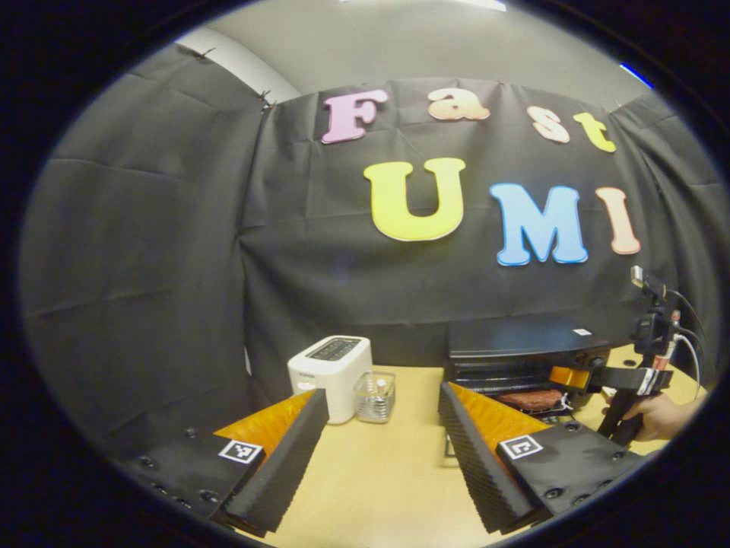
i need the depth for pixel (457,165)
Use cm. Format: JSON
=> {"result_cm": 74.1}
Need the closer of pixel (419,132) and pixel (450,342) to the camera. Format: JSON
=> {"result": "pixel (450,342)"}
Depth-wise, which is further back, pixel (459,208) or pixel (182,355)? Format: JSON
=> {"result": "pixel (459,208)"}
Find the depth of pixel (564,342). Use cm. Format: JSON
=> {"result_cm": 34.8}
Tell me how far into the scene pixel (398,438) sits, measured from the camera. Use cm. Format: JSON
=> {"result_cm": 39.3}
